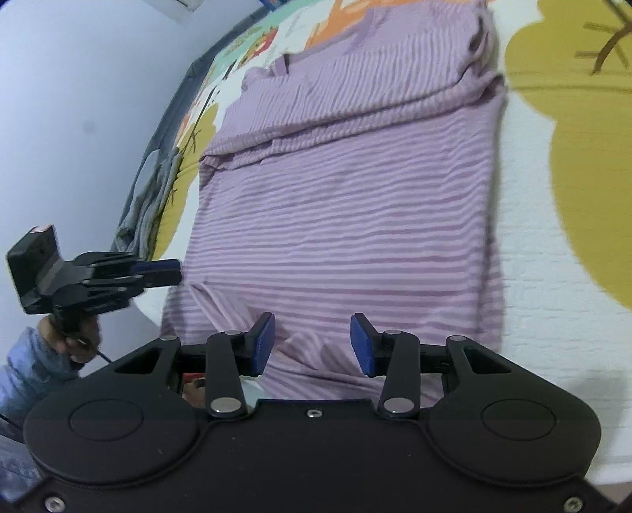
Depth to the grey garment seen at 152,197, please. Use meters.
The estimated depth of the grey garment seen at 152,197 from the camera is 0.599 meters.
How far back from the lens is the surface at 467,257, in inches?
The surface at 467,257 appears at a camera distance of 6.9 inches.
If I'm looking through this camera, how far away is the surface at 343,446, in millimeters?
The depth of the surface at 343,446 is 45 millimeters.
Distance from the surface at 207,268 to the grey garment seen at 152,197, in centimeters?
As the crow flies, the grey garment seen at 152,197 to the surface at 207,268 is 35.5 centimeters.
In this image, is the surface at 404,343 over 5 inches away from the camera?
no
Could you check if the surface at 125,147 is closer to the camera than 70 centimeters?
no
